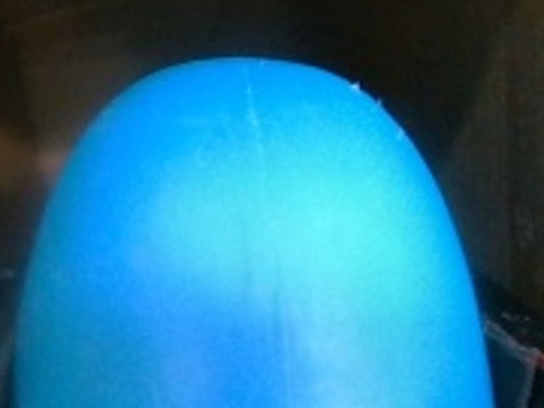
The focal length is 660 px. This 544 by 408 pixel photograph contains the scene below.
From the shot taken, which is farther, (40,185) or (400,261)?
(40,185)

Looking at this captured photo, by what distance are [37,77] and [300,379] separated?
6.79 inches

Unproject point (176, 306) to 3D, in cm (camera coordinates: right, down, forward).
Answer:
(-1.0, 1.1, 6.8)

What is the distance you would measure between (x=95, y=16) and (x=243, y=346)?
16.9 cm

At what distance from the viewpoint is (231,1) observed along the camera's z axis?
8.47 inches

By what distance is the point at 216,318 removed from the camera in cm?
6.8

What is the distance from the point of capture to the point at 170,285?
6.9 centimetres

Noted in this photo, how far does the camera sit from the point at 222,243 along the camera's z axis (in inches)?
2.80

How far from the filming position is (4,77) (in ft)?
0.619

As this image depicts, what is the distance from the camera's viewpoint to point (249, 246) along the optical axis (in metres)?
0.071

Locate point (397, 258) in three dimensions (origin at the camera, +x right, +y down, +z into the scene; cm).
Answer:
(1.4, 0.6, 7.7)

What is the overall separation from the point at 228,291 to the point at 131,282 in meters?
0.010

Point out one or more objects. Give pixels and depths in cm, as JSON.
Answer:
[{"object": "blue bottle", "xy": [252, 306], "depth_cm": 6.9}]

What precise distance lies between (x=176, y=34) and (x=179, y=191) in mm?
153

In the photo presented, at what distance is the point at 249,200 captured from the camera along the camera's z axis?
7.4 cm

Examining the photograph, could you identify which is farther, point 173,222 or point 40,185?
point 40,185

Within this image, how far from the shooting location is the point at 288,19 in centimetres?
21.6

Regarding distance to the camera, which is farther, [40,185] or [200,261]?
[40,185]
